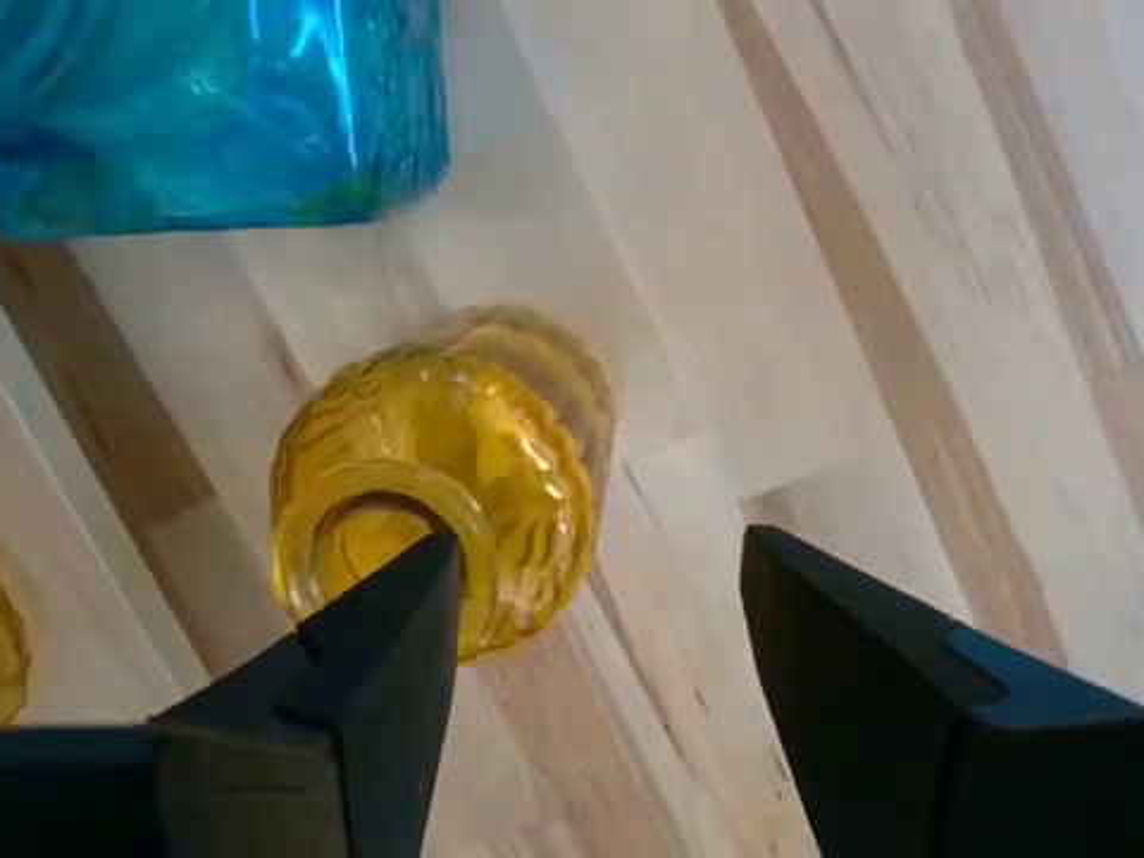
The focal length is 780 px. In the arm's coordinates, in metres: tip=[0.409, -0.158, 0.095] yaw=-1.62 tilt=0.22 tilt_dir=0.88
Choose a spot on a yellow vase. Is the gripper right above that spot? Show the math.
Yellow vase: pixel (465, 487)
Going straight down, the gripper lands at: (636, 417)
Gap right in the image: about -0.023 m
Gap up in the image: about 0.006 m (measured in the arm's xy plane; from this camera angle, the point appears below the landing spot)
Image right, in the arm's axes = (cos(yaw), sin(yaw)) = (cos(-1.62), sin(-1.62)) = (-0.049, -0.999)
Image up, in the arm's axes = (-sin(yaw), cos(yaw)) = (0.999, -0.049)
Move = gap right * image right + gap up * image up = -0.023 * (-0.049, -0.999) + 0.006 * (0.999, -0.049) = (0.007, 0.023) m
New position = tip + move = (0.409, -0.158) + (0.007, 0.023) = (0.416, -0.135) m
Length of the move = sqrt(0.007^2 + 0.023^2) = 0.024 m
Lined up (within 0.02 m)? 0.024 >= 0.02, so no
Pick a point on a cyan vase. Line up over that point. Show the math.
Cyan vase: pixel (206, 108)
Going straight down, the gripper lands at: (636, 417)
Gap right in the image: about -0.048 m
Gap up in the image: about 0.060 m
Image right, in the arm's axes = (cos(yaw), sin(yaw)) = (cos(-1.62), sin(-1.62)) = (-0.049, -0.999)
Image up, in the arm's axes = (-sin(yaw), cos(yaw)) = (0.999, -0.049)
Move = gap right * image right + gap up * image up = -0.048 * (-0.049, -0.999) + 0.060 * (0.999, -0.049) = (0.062, 0.045) m
New position = tip + move = (0.409, -0.158) + (0.062, 0.045) = (0.471, -0.113) m
Length of the move = sqrt(0.062^2 + 0.045^2) = 0.077 m
Lined up already (within 0.02 m)? 0.077 >= 0.02, so no
